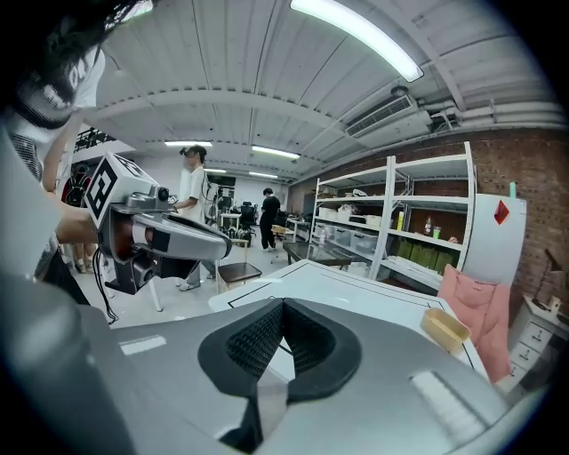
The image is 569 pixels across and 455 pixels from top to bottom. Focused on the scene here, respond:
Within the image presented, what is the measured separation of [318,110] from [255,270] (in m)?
2.827

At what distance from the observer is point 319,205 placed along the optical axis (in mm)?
3599

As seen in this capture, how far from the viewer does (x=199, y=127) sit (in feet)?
8.474

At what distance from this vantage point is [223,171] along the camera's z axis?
17.222 ft

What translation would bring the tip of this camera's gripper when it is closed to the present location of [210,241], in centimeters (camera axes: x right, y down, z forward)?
(-7.0, -4.0, 2.4)

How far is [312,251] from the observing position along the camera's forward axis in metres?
1.536

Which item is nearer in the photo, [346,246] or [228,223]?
[346,246]

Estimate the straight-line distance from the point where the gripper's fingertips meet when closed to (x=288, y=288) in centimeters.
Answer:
42.7

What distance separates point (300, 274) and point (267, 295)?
23.3 centimetres

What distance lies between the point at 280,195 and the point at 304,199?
1.445m

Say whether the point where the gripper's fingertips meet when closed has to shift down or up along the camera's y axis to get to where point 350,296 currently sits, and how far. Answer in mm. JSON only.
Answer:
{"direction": "down", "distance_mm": 212}

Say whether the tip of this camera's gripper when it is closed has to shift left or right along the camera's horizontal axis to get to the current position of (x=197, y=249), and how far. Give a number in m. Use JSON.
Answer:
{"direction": "left", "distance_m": 0.082}

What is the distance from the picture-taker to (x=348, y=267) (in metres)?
2.011

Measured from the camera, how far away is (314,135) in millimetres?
2865

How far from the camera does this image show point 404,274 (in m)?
1.219

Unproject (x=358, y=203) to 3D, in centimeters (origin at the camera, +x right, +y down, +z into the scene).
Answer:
(159.7, -55.8, 263.3)

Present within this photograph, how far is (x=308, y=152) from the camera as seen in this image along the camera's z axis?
153.13 inches

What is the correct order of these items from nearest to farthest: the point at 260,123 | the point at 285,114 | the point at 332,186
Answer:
1. the point at 285,114
2. the point at 260,123
3. the point at 332,186

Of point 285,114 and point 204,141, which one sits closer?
point 285,114

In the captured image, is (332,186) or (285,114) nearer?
(285,114)

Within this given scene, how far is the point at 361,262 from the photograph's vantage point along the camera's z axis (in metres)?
2.116

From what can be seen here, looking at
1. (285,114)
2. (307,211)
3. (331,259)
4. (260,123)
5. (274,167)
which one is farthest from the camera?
(274,167)

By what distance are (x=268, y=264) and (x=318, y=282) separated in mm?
2305

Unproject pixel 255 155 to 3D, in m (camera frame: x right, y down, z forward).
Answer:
(-1.051, -2.721, 4.582)

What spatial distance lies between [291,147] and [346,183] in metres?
2.038

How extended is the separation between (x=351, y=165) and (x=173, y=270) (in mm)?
3999

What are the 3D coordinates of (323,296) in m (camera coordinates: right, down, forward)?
(0.146, 0.251, 0.461)
